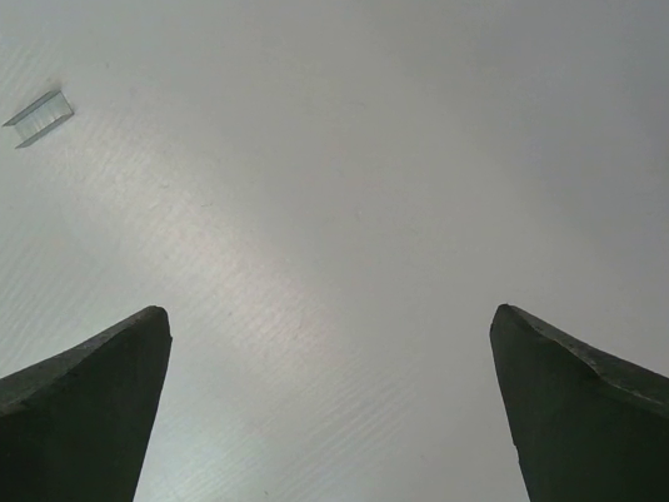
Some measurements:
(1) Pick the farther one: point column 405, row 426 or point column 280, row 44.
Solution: point column 405, row 426
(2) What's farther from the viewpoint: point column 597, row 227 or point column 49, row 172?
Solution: point column 49, row 172
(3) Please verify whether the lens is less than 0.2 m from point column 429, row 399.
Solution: No
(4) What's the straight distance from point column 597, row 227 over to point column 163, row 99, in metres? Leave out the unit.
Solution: 0.201
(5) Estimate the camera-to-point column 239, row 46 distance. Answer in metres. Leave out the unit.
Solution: 0.235
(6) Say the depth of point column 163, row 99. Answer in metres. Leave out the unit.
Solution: 0.249
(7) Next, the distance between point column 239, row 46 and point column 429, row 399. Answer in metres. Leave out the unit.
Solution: 0.188
